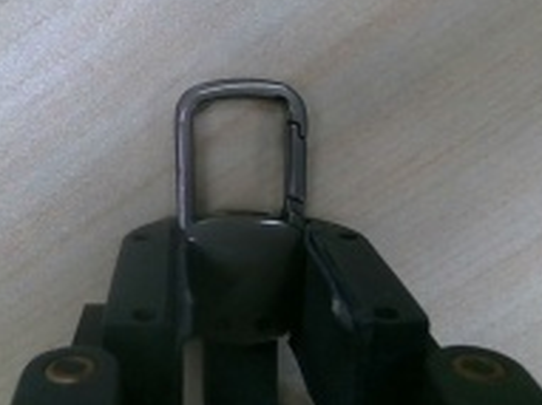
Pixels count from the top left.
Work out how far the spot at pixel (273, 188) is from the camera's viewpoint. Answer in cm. About 10.2cm from the camera.
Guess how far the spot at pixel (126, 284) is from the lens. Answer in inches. Estimated at 3.0in.
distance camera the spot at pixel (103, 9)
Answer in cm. Around 9.7cm.
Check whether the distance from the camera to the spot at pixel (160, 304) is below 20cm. Yes
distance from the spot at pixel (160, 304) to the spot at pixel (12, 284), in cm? Roughly 4.5cm in a straight line.
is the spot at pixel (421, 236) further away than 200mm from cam No
